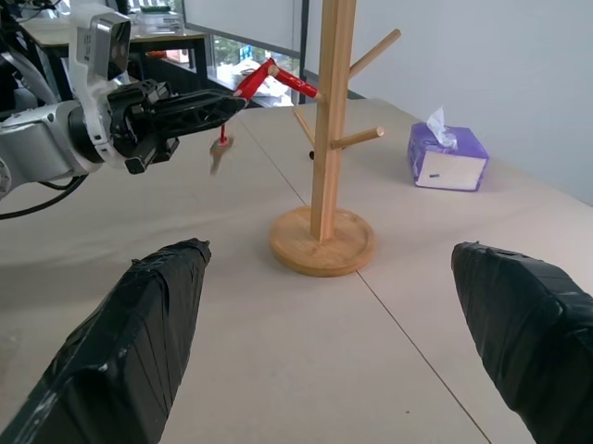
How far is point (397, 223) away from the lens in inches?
18.47

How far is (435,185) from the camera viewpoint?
21.29 inches

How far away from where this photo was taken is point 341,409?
27.1 cm

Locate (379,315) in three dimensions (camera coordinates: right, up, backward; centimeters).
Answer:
(8.4, -8.9, -34.5)

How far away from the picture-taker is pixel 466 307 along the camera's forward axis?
0.09m

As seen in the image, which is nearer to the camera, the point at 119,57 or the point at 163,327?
the point at 163,327

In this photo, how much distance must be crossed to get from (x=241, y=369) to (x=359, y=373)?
0.316 ft

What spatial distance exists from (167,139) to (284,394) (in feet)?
0.75

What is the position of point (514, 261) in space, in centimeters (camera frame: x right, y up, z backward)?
(4.8, -0.9, -7.8)

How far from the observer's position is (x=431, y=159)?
51.8 centimetres

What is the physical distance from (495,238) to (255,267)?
29.5cm

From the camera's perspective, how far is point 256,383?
28.6cm

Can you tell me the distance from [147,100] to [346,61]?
0.551 feet

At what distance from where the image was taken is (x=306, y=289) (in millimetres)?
371

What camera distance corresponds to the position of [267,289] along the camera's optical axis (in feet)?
1.22

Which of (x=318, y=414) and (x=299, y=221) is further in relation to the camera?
(x=299, y=221)

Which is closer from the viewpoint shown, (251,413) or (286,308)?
(251,413)

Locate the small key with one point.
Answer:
(220,155)
